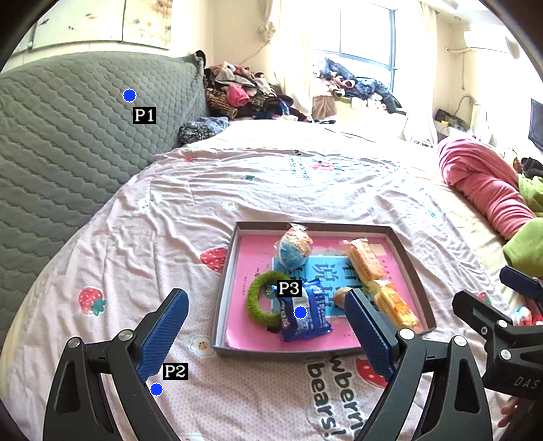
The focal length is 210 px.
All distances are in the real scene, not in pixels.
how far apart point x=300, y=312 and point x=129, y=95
around 94.6 centimeters
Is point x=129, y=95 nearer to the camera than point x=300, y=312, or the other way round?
point x=300, y=312
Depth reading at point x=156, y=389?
around 16.8 centimeters
